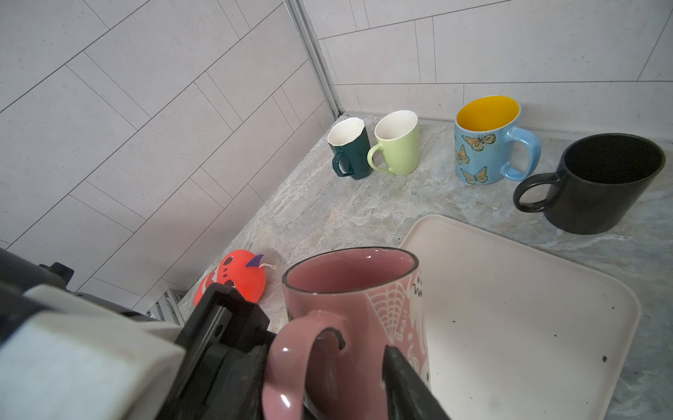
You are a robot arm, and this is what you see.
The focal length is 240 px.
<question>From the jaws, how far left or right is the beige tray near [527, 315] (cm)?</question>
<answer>26.6 to the right</answer>
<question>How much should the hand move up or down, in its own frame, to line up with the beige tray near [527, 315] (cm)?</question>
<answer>14.6 down</answer>
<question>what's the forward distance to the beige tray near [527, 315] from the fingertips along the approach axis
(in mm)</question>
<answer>160</answer>
